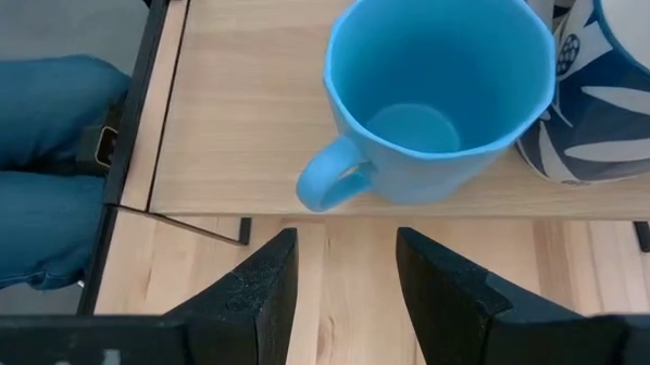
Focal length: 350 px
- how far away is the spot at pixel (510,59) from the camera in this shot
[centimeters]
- Its depth is about 16.1 cm.
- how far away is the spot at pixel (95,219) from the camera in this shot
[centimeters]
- Its depth is about 52.8 cm.
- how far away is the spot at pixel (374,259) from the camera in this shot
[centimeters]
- Its depth is about 35.5 cm.
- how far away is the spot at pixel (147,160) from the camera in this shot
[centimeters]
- Its depth is about 25.0 cm.
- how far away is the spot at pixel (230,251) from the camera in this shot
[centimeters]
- Its depth is about 37.1 cm.
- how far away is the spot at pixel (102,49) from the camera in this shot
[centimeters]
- Its depth is about 152.4 cm.
